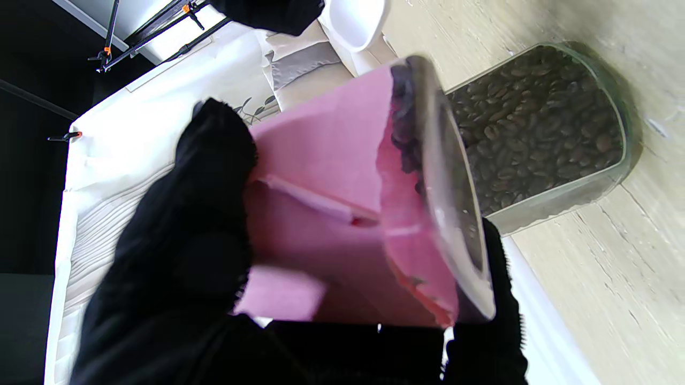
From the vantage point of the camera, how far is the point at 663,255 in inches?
7.33

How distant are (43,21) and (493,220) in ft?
11.994

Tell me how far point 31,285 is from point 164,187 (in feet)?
8.353

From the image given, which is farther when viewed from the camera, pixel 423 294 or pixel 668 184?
pixel 668 184

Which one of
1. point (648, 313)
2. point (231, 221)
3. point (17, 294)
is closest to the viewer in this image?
point (231, 221)

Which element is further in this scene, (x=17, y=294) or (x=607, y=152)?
(x=17, y=294)

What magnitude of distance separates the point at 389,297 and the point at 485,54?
31.0cm

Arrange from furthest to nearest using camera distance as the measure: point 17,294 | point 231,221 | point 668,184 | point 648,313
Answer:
point 17,294 > point 648,313 > point 668,184 > point 231,221

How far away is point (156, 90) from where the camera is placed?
1.085m

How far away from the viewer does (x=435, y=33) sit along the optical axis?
1.319 ft

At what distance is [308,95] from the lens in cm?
74.5

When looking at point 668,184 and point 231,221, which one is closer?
point 231,221

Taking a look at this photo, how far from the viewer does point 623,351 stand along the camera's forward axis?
0.965 ft

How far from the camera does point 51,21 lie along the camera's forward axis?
2.427 meters

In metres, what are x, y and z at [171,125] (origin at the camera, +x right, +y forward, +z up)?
(-0.513, 0.935, 0.233)

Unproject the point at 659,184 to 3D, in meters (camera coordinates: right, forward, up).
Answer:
(0.190, 0.165, 0.008)

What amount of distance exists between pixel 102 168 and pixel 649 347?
132.1 centimetres

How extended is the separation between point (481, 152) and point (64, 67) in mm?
3555

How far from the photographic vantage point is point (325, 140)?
0.267ft

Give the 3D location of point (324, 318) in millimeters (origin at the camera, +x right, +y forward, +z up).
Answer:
(-2, 94, -39)

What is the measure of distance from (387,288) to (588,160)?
0.542 ft

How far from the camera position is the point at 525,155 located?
170mm

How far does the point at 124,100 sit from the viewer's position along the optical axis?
3.757 feet
